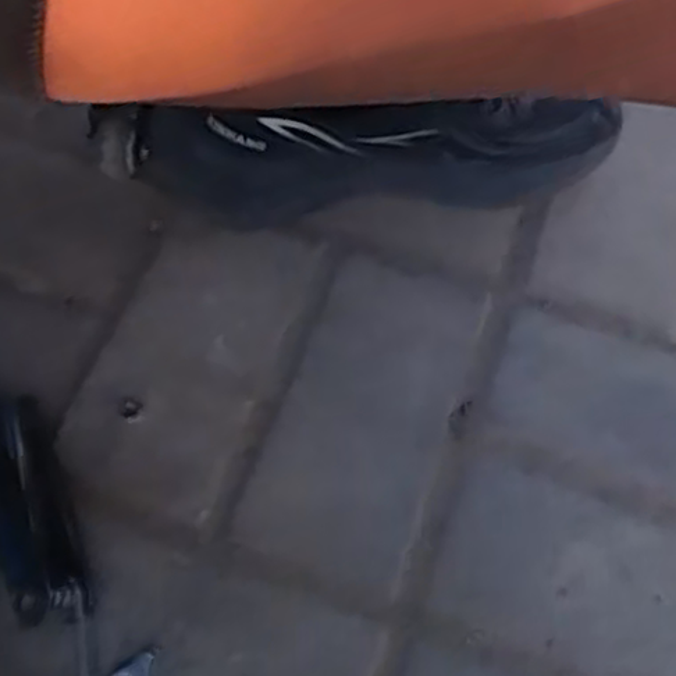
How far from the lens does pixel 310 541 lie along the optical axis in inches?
18.17

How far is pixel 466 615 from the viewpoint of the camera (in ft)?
1.481

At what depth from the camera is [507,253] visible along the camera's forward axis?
572 mm

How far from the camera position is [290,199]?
55.1cm

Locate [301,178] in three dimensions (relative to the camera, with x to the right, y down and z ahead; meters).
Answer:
(-0.020, -0.087, 0.537)

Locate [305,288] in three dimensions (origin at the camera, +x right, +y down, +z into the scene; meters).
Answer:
(-0.018, -0.027, 0.539)

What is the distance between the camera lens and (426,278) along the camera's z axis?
560 mm

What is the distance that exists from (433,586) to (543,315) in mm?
174

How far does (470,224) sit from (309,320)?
0.123m

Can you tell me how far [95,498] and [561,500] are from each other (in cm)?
22.9

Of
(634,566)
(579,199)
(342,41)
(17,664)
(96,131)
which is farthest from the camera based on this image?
(579,199)

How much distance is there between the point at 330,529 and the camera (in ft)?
1.529

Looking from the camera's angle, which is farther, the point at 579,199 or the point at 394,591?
the point at 579,199

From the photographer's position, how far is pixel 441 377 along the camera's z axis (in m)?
0.522

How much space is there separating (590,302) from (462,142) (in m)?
0.121

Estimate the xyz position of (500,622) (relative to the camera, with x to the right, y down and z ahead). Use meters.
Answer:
(0.076, 0.133, 0.452)

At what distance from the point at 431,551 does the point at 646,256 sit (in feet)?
0.757

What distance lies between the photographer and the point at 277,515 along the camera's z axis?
0.466 m

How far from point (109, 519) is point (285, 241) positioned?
18.9 centimetres

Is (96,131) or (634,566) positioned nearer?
(634,566)

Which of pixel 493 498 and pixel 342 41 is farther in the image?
pixel 493 498

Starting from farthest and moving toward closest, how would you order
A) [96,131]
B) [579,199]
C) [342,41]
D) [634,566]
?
[579,199] → [96,131] → [634,566] → [342,41]

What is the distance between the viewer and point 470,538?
474 millimetres
